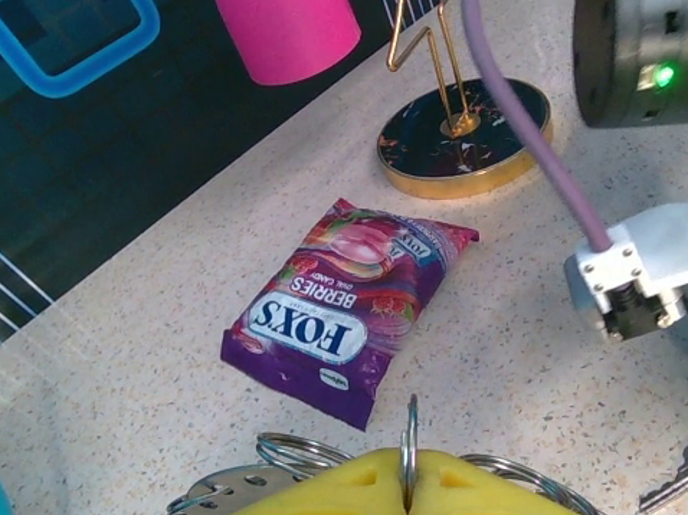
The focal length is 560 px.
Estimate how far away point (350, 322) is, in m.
0.362
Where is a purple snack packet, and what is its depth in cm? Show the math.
Position in the image: (320, 335)
Edges: (287, 393), (392, 214)
Span in pixels = √((392 - 287)² + (393 - 214)²) = 208 px
Actual span ≈ 14.7 cm
Depth = focal length × actual span / span in pixels = 560 × 14.7 / 208 = 39.6 cm
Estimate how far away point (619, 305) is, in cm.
20.9
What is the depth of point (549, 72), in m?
0.547
